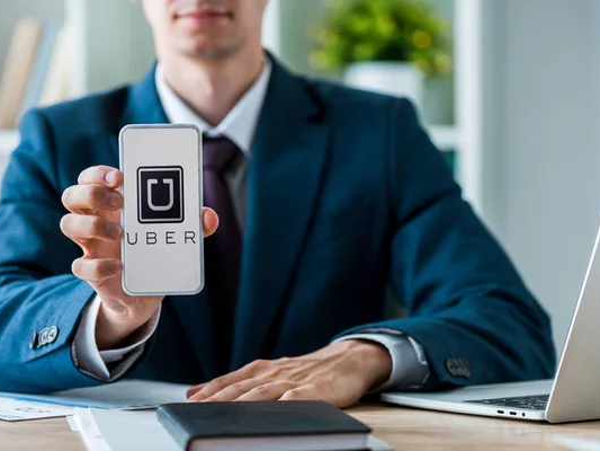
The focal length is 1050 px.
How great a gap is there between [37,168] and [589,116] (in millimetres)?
1935

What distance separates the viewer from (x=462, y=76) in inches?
119

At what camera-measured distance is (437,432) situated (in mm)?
1030

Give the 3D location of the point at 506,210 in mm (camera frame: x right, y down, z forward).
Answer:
(601, -44, 3077)

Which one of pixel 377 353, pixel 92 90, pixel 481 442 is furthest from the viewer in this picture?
pixel 92 90

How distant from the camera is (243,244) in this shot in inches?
69.0

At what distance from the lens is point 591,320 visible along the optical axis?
1008 millimetres

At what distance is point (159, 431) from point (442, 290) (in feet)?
2.57

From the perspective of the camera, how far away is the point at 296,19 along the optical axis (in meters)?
3.01

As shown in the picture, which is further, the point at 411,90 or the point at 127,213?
the point at 411,90

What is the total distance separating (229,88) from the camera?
1878mm

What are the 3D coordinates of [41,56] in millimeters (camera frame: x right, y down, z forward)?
(-684, -444, 2768)

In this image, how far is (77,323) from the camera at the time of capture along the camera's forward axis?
1.28 m

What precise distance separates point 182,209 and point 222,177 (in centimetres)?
71

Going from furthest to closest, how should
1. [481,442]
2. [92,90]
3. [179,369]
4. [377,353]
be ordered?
[92,90] > [179,369] > [377,353] > [481,442]

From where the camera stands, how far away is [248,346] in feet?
5.65

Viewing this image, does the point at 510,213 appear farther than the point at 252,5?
Yes

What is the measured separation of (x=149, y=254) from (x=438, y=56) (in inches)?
81.9

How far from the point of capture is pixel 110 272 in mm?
1117

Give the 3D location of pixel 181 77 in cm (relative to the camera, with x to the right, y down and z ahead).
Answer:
(-21, -26, 187)

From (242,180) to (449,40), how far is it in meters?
1.44

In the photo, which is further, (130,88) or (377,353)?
(130,88)

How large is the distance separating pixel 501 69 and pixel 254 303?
159 centimetres
